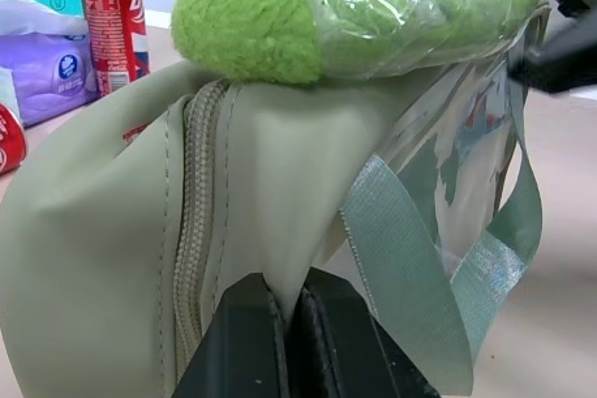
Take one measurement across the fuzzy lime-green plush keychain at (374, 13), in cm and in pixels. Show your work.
True span ~ 7.3 cm
Edge pixels: (172, 25), (535, 4)
Span in pixels = sqrt((535 - 172)**2 + (25 - 4)**2) = 364 px
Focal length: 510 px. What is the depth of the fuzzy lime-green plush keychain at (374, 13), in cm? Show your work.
Depth = focal length * true span / span in pixels = 510 * 7.3 / 364 = 10.2 cm
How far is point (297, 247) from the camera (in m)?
0.092
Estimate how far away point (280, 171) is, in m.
0.095
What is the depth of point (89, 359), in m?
0.122
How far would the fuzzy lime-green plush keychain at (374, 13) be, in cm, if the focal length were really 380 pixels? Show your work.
Depth = focal length * true span / span in pixels = 380 * 7.3 / 364 = 7.6 cm
